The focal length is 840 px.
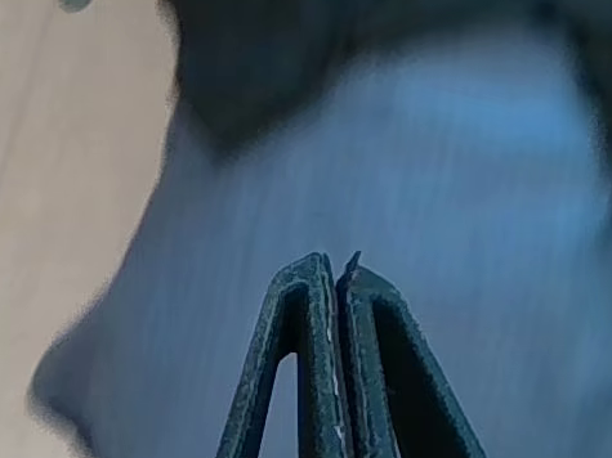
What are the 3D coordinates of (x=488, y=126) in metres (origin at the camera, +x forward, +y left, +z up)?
(0.368, -0.077, 0.042)

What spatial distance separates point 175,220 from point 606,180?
18.3cm

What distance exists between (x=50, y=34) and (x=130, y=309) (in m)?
0.94

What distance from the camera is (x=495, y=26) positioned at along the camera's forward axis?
38.7 cm

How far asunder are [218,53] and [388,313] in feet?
0.95

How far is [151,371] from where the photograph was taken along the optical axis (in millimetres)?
363

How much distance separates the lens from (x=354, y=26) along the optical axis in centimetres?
38.3

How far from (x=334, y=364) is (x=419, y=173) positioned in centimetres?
26.3

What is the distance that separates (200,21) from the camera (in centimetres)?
41.2

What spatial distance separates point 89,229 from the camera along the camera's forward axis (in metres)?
1.07

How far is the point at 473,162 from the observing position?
0.36 m

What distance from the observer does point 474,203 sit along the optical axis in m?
0.35

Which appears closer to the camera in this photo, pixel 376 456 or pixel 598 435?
pixel 376 456

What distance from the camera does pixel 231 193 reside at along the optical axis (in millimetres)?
364

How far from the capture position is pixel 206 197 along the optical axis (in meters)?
0.37

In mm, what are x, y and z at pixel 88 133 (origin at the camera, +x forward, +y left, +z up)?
(1137, 295, 127)

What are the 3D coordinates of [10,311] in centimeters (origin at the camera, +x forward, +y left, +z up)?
(101.0, 36.4, -10.3)

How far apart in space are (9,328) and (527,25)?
795mm

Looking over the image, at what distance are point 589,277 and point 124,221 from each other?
31.86 inches

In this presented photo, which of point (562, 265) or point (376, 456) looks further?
point (562, 265)
